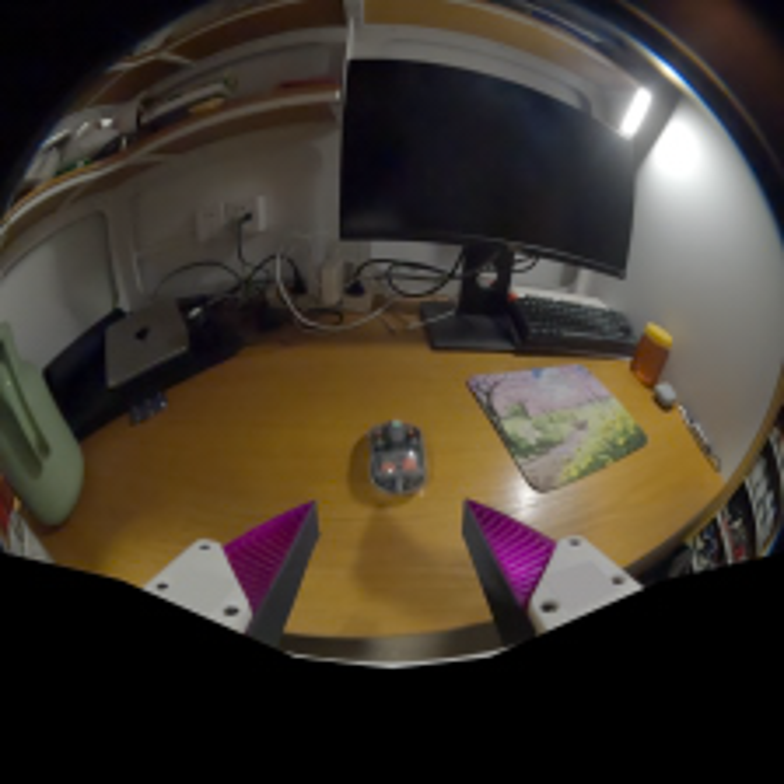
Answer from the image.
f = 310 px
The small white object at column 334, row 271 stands 112 mm high.
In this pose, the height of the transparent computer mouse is 32 mm.
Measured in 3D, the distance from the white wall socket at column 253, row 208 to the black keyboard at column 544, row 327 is 659 mm.
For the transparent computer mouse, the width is 57 mm.
